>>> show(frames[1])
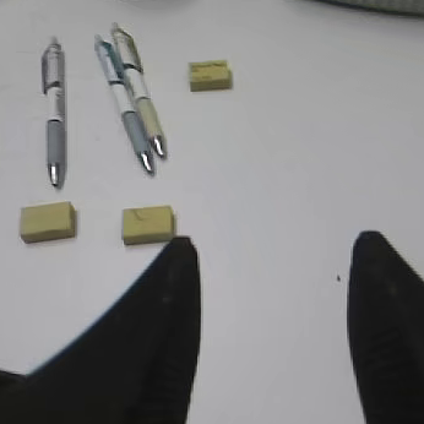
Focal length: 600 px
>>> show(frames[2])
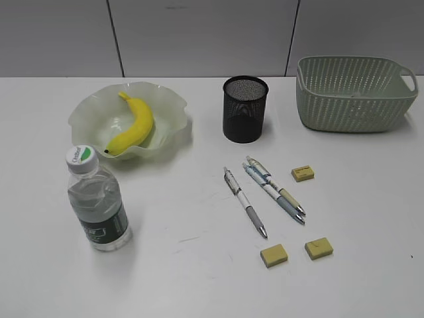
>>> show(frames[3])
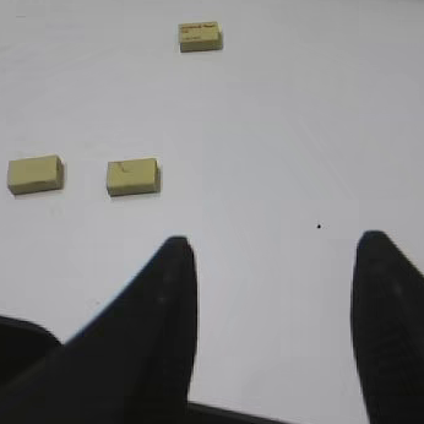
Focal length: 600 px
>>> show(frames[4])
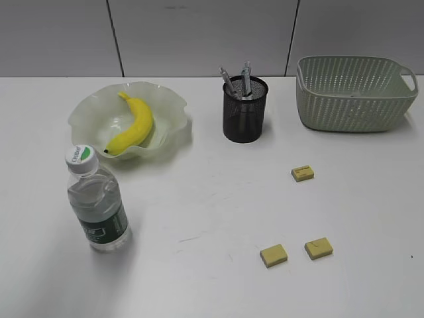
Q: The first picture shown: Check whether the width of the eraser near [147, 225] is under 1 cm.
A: No.
